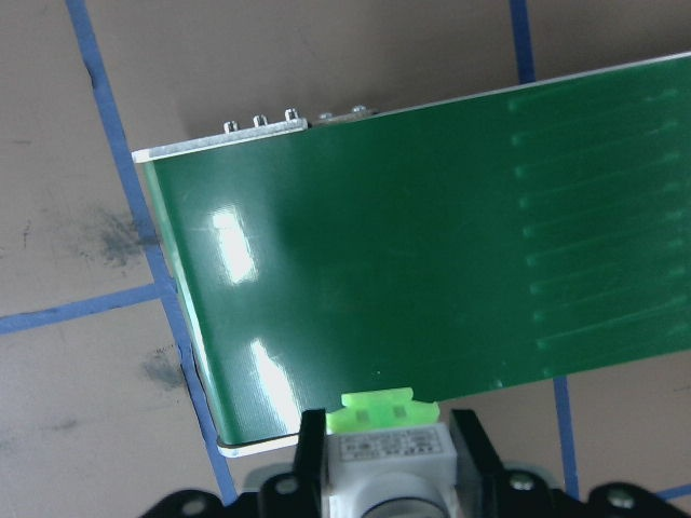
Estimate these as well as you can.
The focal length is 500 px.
<question>Where along the depth axis is point (470, 175), counting from the camera, in metres? No need to be exact.</question>
<answer>~0.24 m</answer>
<question>I need the actual distance from point (307, 284) to point (326, 380), not the on-screen one. Measure in metres. No need to be exact.</question>
<answer>~0.05 m</answer>
<question>Point (319, 249) is how far from the camera, in metres? No need to be exact.</question>
<answer>~0.24 m</answer>
<question>Report the depth value at point (326, 380). Measure in metres. No need to be exact.</question>
<answer>~0.26 m</answer>
<question>Between point (113, 346) and point (327, 359), what's closest to the camera?</question>
<answer>point (327, 359)</answer>
<question>How far does the camera sit from point (307, 284), in metres? No need to be exact.</question>
<answer>~0.25 m</answer>
